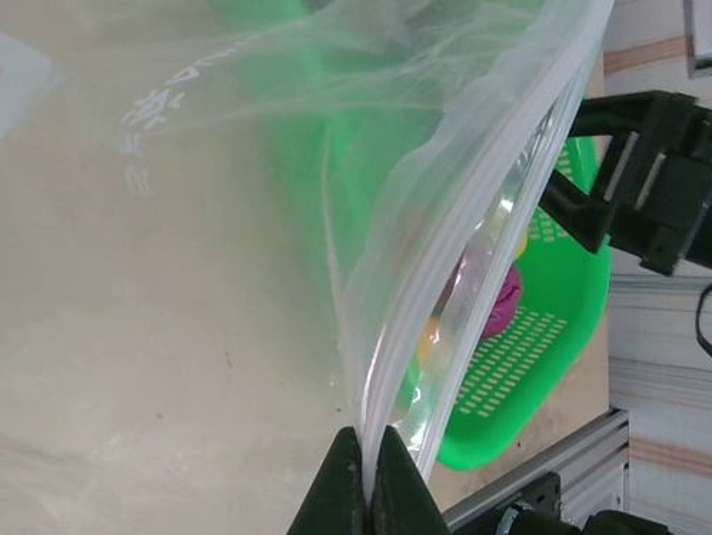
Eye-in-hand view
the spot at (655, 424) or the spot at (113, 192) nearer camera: The spot at (113, 192)
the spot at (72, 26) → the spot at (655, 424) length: 78 centimeters
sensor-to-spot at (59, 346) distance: 27 centimeters
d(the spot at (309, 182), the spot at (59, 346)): 18 centimeters
